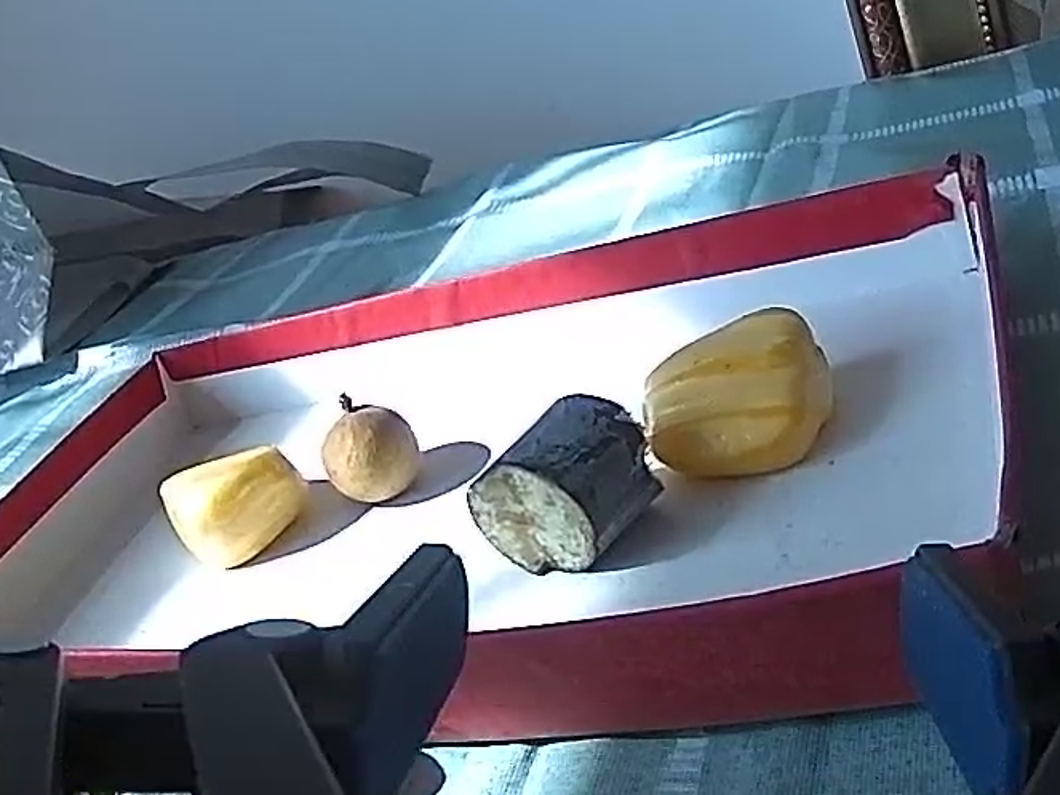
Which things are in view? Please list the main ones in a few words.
Red-edged tray, yellow pieces, round brown fruit, dark cut stub, checked cloth, gripper
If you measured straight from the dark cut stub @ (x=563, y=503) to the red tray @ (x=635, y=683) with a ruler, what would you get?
6.3cm
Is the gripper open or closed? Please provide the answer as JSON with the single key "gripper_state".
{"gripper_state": "open"}
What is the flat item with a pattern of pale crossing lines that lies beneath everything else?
It is a green-blue checked tablecloth.
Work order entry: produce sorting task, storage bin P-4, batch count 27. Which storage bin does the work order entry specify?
The work order entry specifies storage bin P-4.
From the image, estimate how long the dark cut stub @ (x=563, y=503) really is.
4.7cm
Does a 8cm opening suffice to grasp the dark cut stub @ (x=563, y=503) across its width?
yes
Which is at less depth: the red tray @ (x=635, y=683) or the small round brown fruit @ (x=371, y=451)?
the red tray
